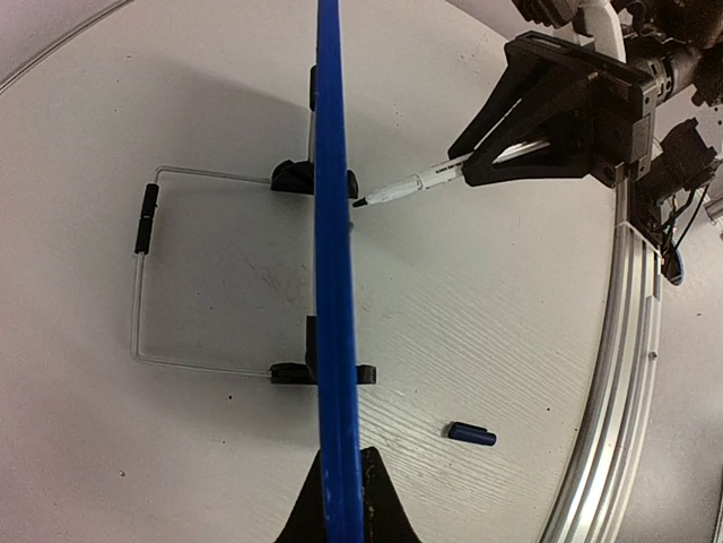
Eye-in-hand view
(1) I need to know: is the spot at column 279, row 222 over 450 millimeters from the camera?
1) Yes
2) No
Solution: 2
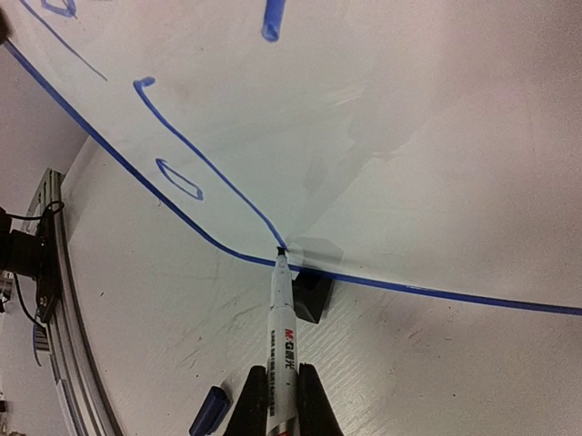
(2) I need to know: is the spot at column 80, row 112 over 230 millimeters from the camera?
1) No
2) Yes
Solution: 1
